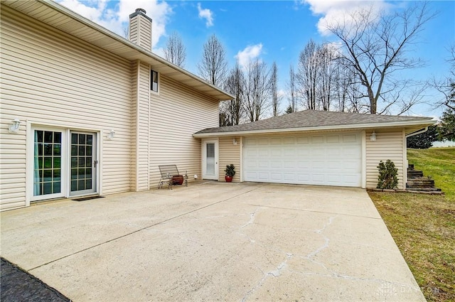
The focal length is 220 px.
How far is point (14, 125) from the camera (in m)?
5.016
